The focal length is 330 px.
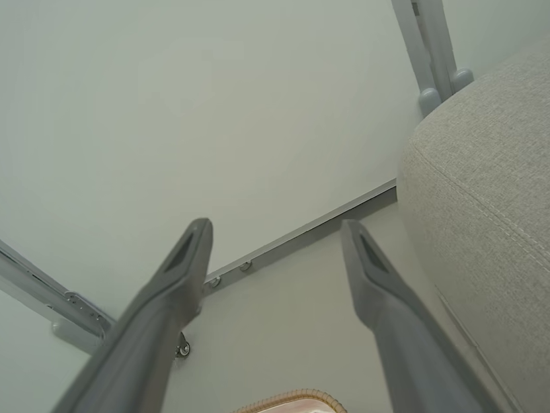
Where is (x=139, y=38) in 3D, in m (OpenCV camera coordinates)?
(-0.229, -0.285, 0.535)

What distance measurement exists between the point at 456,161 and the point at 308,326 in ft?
1.544

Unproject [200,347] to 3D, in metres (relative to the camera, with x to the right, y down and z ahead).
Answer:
(-0.181, 0.345, 0.789)

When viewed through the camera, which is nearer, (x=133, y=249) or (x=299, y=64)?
(x=299, y=64)

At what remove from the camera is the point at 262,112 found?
0.633m

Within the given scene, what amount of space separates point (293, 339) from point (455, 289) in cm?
40.0

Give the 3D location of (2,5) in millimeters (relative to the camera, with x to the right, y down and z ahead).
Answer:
(-431, -318, 475)

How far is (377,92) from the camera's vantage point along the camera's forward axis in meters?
0.634

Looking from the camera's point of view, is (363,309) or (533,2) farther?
(533,2)

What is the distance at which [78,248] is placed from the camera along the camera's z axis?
2.488 feet

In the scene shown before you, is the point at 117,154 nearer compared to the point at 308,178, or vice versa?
the point at 117,154

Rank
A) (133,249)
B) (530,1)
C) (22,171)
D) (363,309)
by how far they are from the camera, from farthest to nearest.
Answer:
1. (133,249)
2. (22,171)
3. (530,1)
4. (363,309)

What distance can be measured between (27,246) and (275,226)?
0.591 meters

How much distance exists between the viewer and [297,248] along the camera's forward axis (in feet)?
2.833

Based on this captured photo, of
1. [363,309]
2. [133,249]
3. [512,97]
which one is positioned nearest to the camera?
[363,309]

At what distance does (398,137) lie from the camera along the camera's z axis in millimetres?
694

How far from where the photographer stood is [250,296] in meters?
0.827

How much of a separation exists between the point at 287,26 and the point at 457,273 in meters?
0.470

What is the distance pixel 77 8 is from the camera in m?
0.495

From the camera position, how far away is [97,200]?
2.281 feet

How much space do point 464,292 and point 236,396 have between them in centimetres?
50.6

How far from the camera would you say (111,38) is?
0.527 m

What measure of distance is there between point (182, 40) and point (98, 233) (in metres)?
0.472
